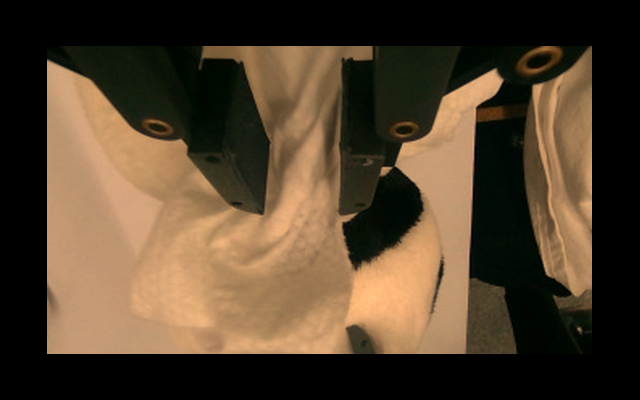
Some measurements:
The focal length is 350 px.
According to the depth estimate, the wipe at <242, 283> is 9.7 cm from the camera.
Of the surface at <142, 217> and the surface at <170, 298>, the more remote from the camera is the surface at <142, 217>.
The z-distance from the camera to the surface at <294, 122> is 9.6 cm.
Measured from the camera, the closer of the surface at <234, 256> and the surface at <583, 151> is the surface at <234, 256>.
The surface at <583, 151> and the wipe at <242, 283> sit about 27.1 cm from each other.
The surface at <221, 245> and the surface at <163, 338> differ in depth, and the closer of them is the surface at <221, 245>.
